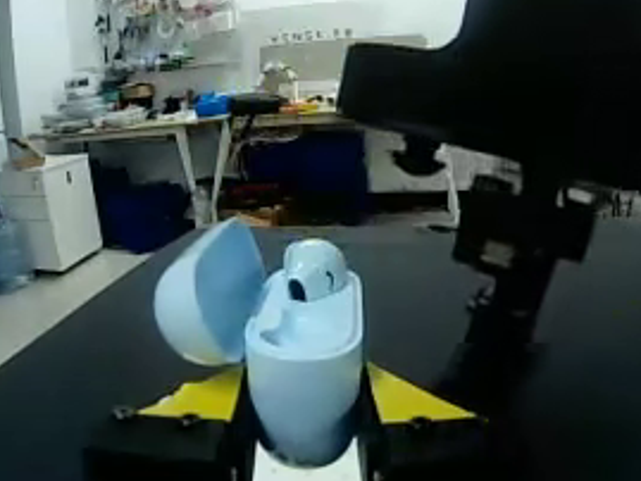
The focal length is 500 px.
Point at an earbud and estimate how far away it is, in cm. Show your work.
Pixel: (313, 260)
Edge pixels: (284, 270), (346, 270)
Span in pixels = 346 - 284 = 62 px
Physical span ≈ 1.5 cm
Distance from the camera = focal length · physical span / span in pixels = 500 · 1.5 / 62 = 12.1 cm
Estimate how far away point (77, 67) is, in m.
3.58
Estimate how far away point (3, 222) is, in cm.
234.4
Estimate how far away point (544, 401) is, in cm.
29.3
